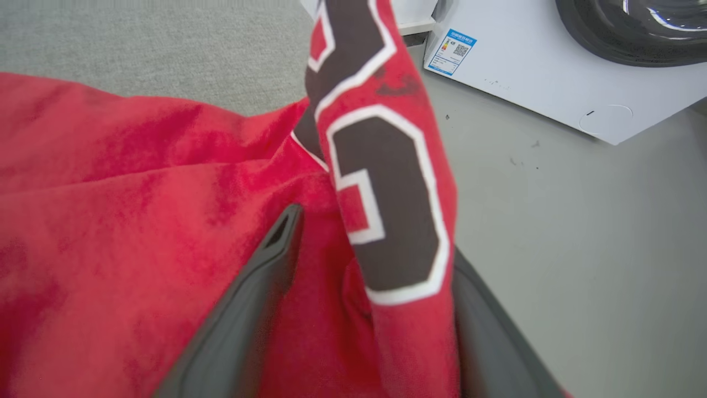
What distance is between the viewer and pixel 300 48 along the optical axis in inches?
7.56

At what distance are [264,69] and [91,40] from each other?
0.307 feet

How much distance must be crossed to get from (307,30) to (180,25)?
0.288 ft

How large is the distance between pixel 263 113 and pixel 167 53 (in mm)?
66

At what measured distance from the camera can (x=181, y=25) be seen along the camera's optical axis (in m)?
0.17

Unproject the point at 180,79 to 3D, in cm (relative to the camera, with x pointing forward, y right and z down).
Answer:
(14.6, -9.4, -6.4)

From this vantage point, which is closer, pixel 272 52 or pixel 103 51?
pixel 103 51

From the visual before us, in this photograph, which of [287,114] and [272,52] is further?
[272,52]

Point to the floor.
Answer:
[579, 220]

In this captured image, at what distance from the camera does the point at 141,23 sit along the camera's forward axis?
15.7 centimetres

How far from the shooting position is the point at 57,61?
130 millimetres

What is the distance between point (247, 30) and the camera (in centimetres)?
18.3

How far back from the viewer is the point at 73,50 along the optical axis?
0.14 m

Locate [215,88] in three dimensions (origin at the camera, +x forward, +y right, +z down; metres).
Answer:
(0.150, -0.076, -0.060)

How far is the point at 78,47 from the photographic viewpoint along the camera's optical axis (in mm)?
137

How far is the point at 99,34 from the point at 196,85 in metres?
0.07

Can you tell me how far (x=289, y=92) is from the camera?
0.548 feet
